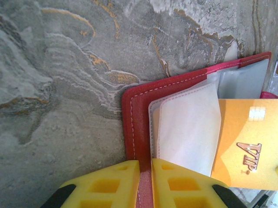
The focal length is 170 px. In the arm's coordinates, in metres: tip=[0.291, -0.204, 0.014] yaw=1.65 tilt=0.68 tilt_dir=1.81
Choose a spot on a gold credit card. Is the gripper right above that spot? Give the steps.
Gold credit card: pixel (243, 138)
Going straight down, the gripper lands at: (143, 167)
Offset right in the picture ≈ 0.074 m
Offset up in the picture ≈ 0.000 m
Picture right, in the arm's axes = (cos(yaw), sin(yaw)) = (cos(1.65), sin(1.65)) = (-0.079, 0.997)
Picture up, in the arm's axes = (-sin(yaw), cos(yaw)) = (-0.997, -0.079)
Move = offset right × picture right + offset up × picture up = 0.074 × (-0.079, 0.997) + 0.000 × (-0.997, -0.079) = (-0.006, 0.074) m
Goal = tip + move = (0.291, -0.204) + (-0.006, 0.074) = (0.285, -0.130) m
Distance to move = √((-0.006)² + 0.074²) = 0.074 m
Lined up (within 0.02 m)? 0.074 ≥ 0.02, so no
